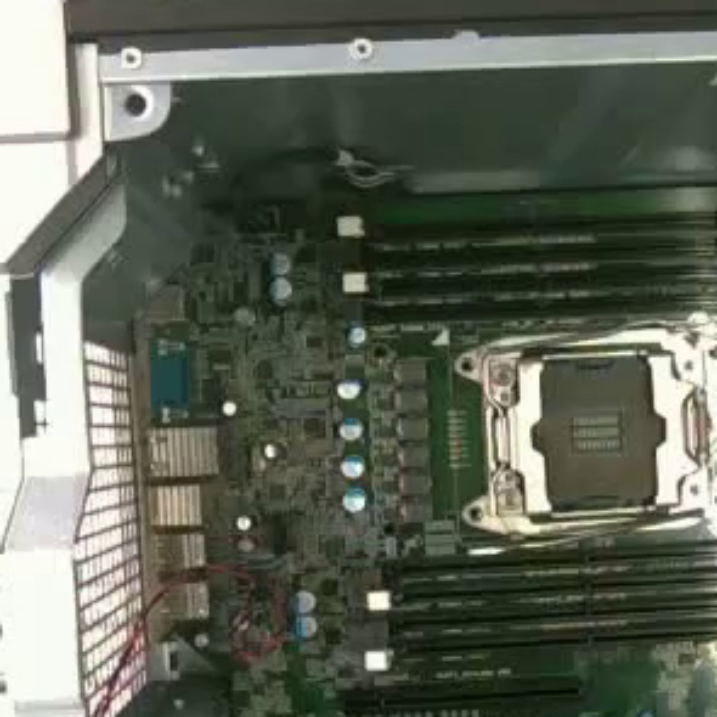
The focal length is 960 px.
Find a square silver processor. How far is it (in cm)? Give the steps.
Position in the image: (599, 419)
Endpoints: (488, 436), (709, 425)
Size in pixels = sqrt((709 - 488)**2 + (436 - 425)**2) = 221 px
Physical size ~ 8.3 cm
Distance from the camera = focal length * physical size / size in pixels = 960 * 8.3 / 221 = 36.1 cm
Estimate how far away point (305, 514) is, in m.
0.358
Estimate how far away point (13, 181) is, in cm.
20.8
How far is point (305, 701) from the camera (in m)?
0.361
